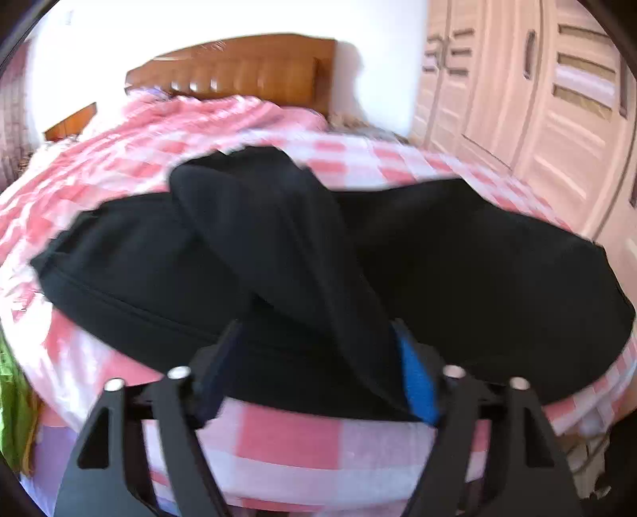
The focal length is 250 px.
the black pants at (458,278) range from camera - 188 mm
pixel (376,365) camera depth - 100 mm
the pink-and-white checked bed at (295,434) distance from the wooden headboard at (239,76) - 1802 mm
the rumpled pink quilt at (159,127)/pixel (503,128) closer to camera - pixel (503,128)
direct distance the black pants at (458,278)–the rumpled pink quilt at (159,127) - 1111 mm
